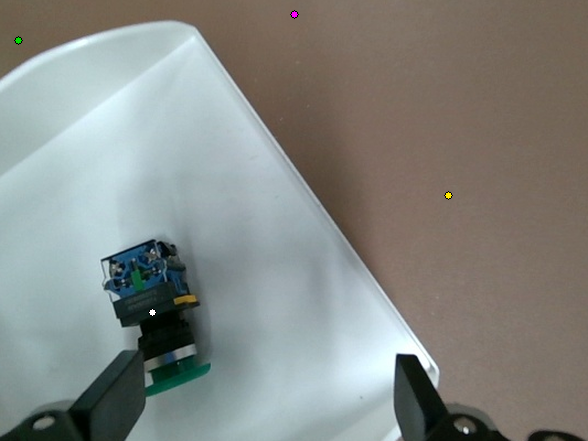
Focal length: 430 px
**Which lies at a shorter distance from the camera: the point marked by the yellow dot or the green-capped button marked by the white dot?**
the green-capped button marked by the white dot

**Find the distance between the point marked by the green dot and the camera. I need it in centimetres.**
approximately 37.9 centimeters

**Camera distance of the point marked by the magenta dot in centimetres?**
approximately 33.8 centimeters

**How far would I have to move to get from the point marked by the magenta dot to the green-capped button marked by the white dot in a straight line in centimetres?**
approximately 25.2 centimeters

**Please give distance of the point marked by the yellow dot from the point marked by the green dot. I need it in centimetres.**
approximately 39.3 centimeters

